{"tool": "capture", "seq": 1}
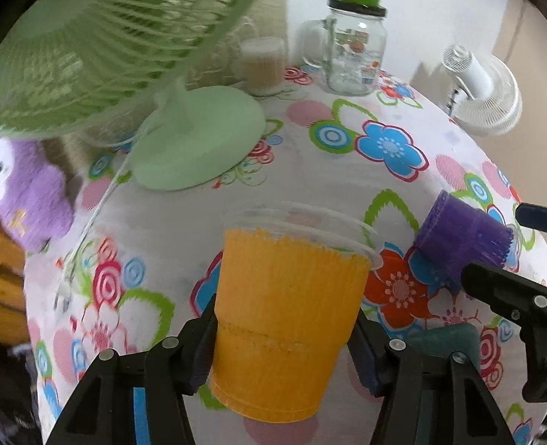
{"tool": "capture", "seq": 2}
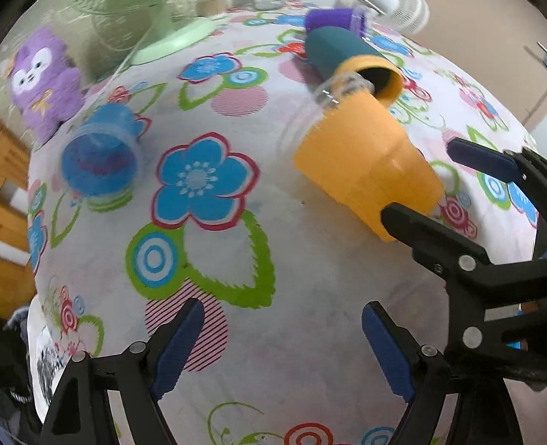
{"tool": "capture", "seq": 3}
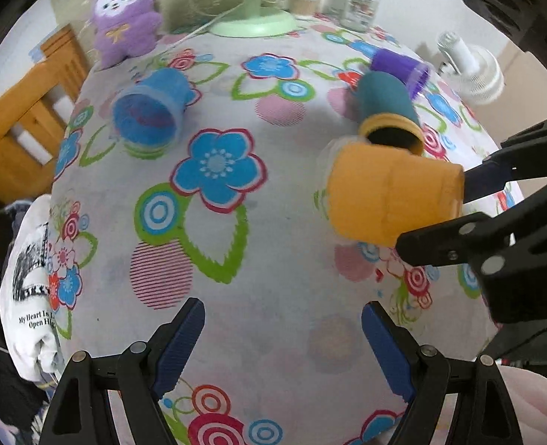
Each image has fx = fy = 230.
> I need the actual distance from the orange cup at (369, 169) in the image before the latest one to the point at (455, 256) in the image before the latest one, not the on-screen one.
roughly 57 millimetres
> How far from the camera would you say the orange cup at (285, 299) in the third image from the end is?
roughly 70 millimetres
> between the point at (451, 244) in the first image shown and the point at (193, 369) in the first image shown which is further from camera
the point at (451, 244) in the first image shown
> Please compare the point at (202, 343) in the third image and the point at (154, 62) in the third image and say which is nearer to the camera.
the point at (202, 343) in the third image
